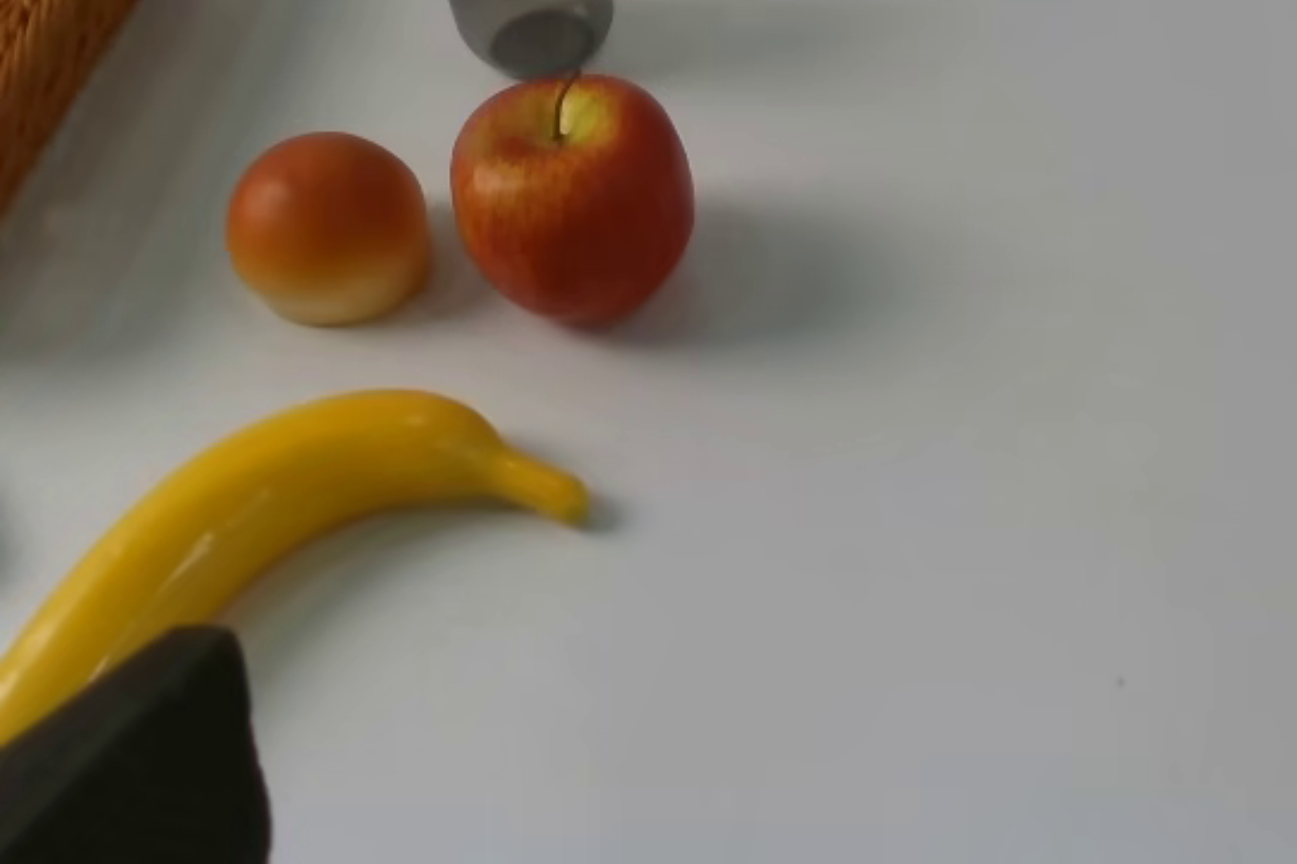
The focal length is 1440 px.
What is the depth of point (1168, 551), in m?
0.41
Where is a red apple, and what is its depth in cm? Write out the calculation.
Location: (570, 175)
Edges: (558, 80), (588, 325)
Span in pixels = √((588 − 558)² + (325 − 80)²) = 247 px
Actual span ≈ 8.2 cm
Depth = focal length × actual span / span in pixels = 1440 × 8.2 / 247 = 47.8 cm
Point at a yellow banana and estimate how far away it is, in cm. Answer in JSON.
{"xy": [326, 463], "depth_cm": 42.7}
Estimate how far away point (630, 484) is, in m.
0.45
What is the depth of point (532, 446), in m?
0.46
